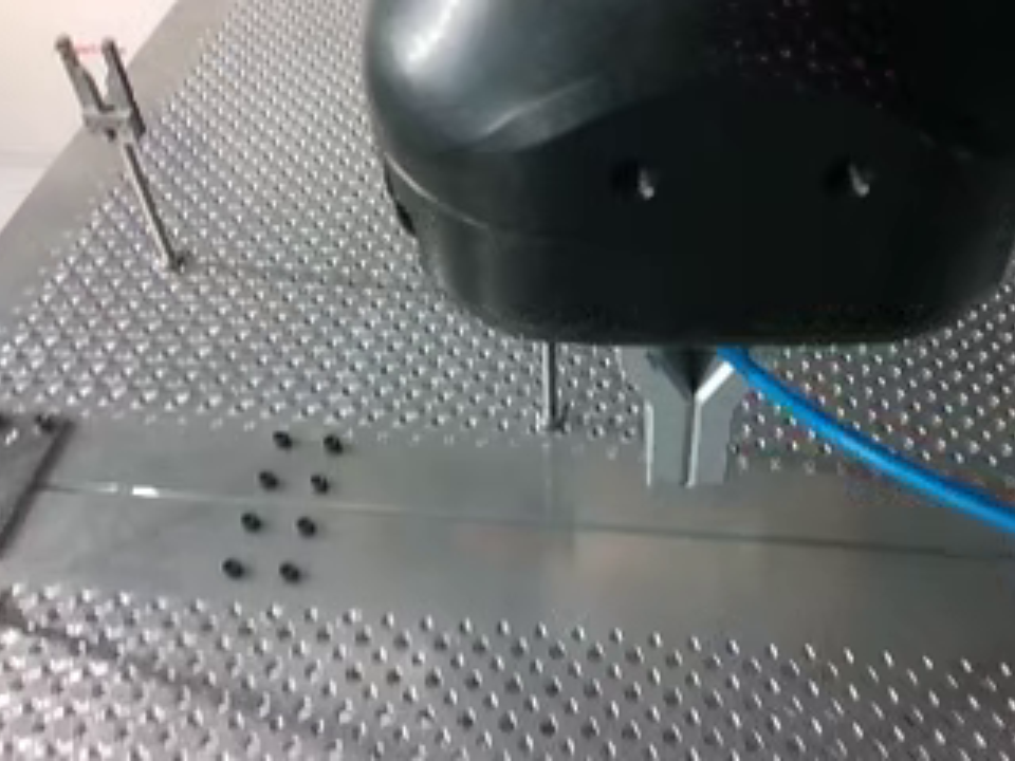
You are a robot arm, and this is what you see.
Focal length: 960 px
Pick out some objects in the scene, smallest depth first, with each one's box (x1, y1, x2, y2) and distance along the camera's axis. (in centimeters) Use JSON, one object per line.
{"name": "metal post with clamp", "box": [57, 35, 187, 270], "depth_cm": 58.4}
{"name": "thin metal rod", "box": [539, 342, 561, 431], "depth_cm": 58.6}
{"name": "thin metal rod", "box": [117, 140, 181, 270], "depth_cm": 67.3}

